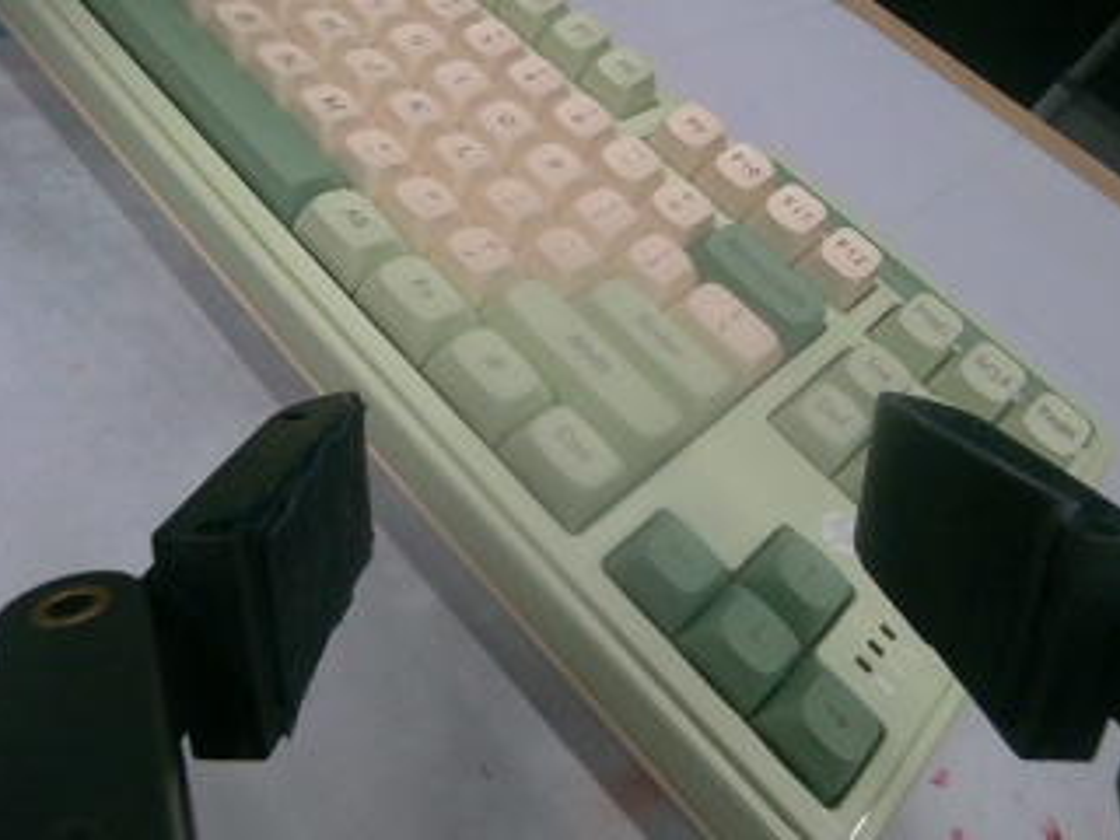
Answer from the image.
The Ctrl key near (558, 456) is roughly 2.2 centimetres across.
